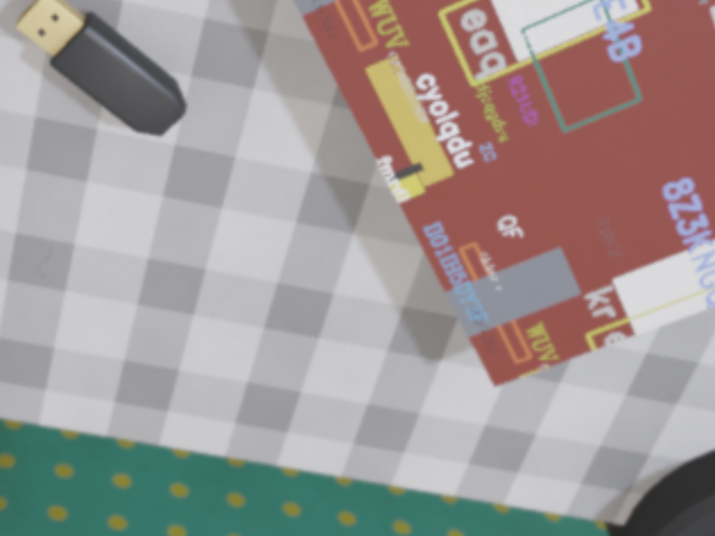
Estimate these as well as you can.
Operator: Depth of the USB stick @ 105,64 from the viewer?
[A] 666 mm [B] 2676 mm [C] 1335 mm [D] 332 mm
Robot: D
Operator: Estimate the true distance between the book @ 648,7 and point 675,383.
[A] 134 mm [B] 247 mm [C] 457 mm
Robot: A
Operator: which is deeper the book @ 648,7 or point 675,383
[A] the book @ 648,7 [B] point 675,383
Robot: B
Operator: camera to point 84,362 distance pls
[A] 397 mm [B] 197 mm
Robot: A
Operator: depth from camera for point 666,100
[A] 182 mm [B] 340 mm [C] 97 mm
Robot: B
Operator: How far does point 693,136 lie from the point of view of this shot?
[A] 242 mm [B] 346 mm [C] 495 mm [D] 169 mm
Robot: B
